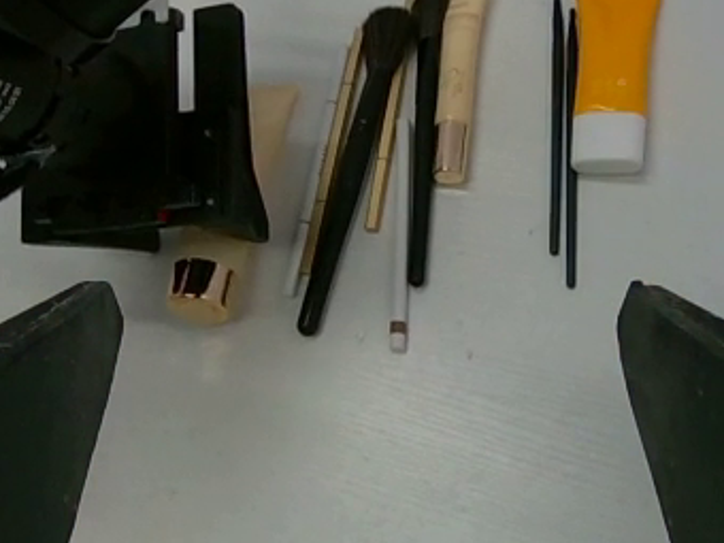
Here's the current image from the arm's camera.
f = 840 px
Horizontal centring requires the orange tube at pixel (616, 69) to move toward the left.
Best lateral move for the gripper to line up with the gold cap at pixel (205, 284): left.
In this shot, the vertical image direction of the orange tube at pixel (616, 69) with respect to the gold cap at pixel (205, 284) is up.
